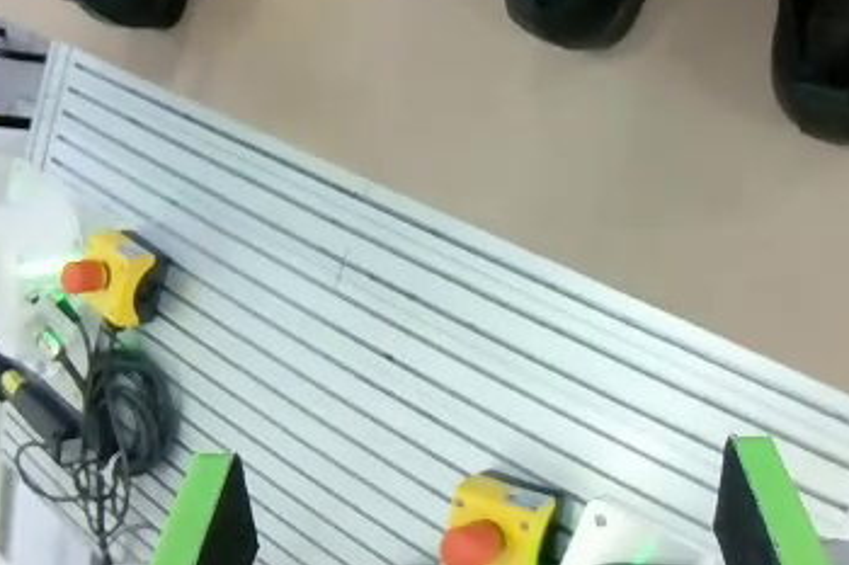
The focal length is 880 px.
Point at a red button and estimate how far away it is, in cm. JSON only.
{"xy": [474, 546], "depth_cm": 62.1}
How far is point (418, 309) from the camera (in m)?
0.747
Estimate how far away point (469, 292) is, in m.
0.723
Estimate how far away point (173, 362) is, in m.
0.903
